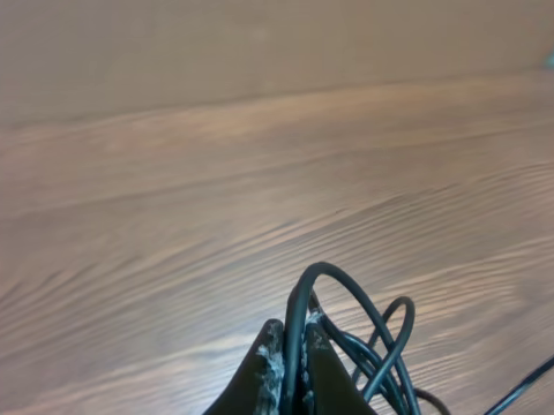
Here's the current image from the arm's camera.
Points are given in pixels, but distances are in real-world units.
the point at (7, 77) to the point at (426, 332) dist: 58.7 centimeters.
camera-to-point at (366, 106) distance: 63.7 centimeters.
the point at (111, 183) depth value: 48.5 centimeters.
Euclidean the point at (290, 117)–the point at (111, 183): 28.1 centimeters.
range to the point at (7, 77): 48.7 centimeters.
the point at (426, 332) distance from lens: 39.4 centimeters.
farther from viewpoint the point at (549, 325) vs the point at (105, 27): The point at (105, 27).
est. distance the point at (549, 325) to the point at (105, 27): 64.2 centimeters.
